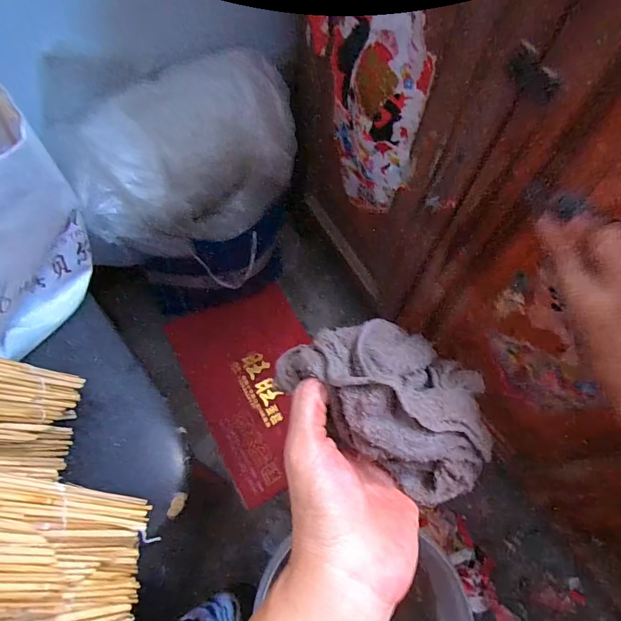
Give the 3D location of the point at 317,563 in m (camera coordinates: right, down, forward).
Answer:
(0.003, 0.129, 0.215)

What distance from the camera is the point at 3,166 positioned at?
27.1 centimetres

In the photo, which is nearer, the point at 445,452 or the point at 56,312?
the point at 445,452

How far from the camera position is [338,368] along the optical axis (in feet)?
0.807

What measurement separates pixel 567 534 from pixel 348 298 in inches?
22.35

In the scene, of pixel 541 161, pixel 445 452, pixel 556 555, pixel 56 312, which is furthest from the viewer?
pixel 556 555

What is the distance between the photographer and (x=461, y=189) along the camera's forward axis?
1.401ft

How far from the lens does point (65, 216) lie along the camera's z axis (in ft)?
1.289

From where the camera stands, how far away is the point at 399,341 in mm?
274

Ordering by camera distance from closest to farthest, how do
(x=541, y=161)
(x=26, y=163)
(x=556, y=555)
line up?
1. (x=26, y=163)
2. (x=541, y=161)
3. (x=556, y=555)

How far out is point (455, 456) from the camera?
10.29 inches

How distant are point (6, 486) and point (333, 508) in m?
0.210

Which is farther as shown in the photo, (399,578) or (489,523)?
(489,523)

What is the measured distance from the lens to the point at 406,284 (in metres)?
0.616

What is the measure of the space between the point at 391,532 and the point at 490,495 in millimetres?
615

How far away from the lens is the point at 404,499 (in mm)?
267

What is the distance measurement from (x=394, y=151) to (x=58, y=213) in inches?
14.38

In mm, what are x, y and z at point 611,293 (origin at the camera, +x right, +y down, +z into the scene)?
(213, -12, 297)

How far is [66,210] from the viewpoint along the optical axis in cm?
38.8

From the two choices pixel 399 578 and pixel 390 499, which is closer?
pixel 399 578

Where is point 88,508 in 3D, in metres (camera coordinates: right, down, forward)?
(-0.159, 0.143, 0.303)

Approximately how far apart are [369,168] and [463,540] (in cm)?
63.4
